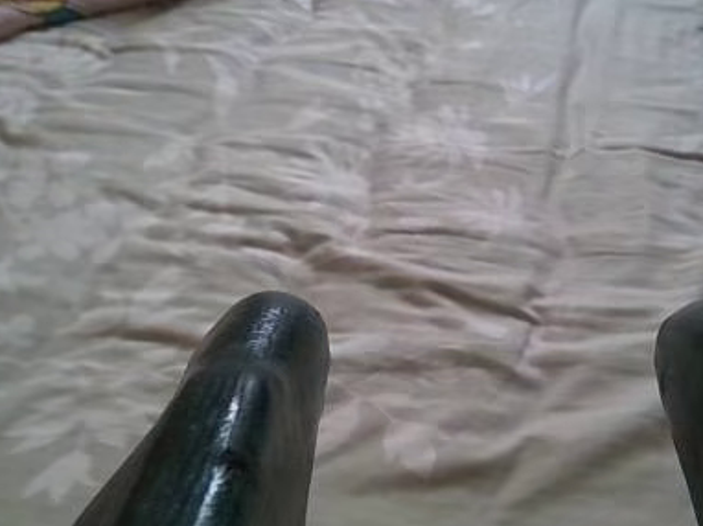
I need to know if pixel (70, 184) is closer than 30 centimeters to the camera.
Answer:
No.
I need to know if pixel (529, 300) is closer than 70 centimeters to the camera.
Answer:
Yes.
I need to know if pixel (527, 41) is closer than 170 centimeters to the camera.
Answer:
Yes.
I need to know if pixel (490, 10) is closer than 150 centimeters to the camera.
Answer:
Yes.
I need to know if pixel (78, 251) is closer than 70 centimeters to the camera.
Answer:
Yes.
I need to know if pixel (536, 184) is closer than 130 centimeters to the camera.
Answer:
Yes.
